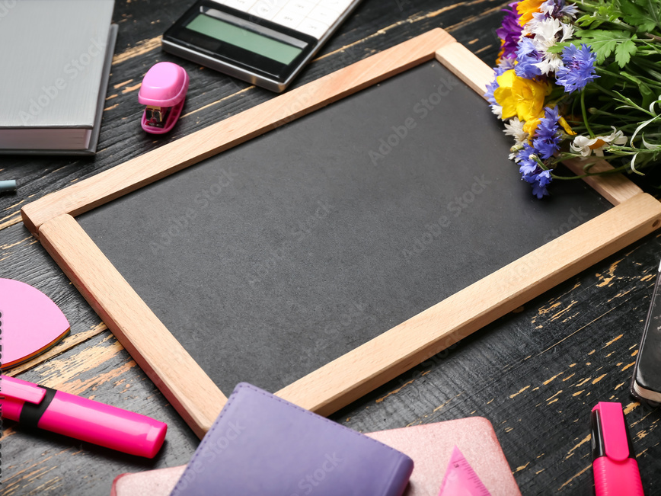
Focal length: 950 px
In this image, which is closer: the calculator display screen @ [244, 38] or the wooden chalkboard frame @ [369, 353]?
The wooden chalkboard frame
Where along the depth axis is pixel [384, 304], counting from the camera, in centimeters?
59.6 cm
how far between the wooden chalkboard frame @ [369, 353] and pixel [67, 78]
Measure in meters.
0.297 m
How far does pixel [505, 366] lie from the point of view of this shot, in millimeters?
592 mm
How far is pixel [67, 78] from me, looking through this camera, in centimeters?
67.1 cm
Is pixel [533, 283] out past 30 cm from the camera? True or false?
True
